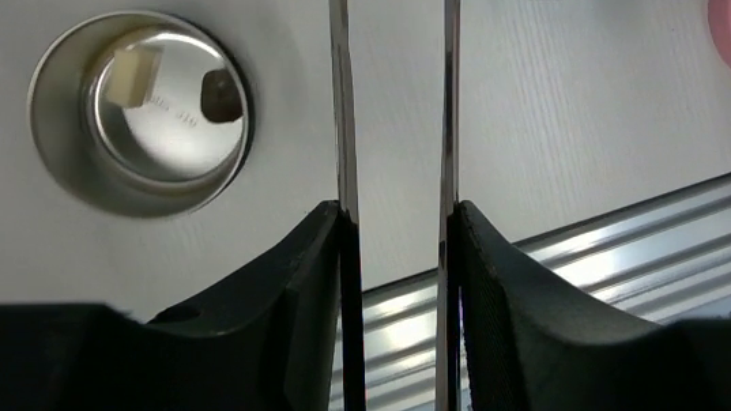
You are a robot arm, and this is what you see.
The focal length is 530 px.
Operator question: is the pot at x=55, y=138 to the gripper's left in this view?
Yes

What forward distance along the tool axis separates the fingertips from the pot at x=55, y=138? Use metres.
0.113 m

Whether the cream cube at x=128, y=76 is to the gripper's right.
No

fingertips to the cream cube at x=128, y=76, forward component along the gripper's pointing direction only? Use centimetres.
15.7 cm

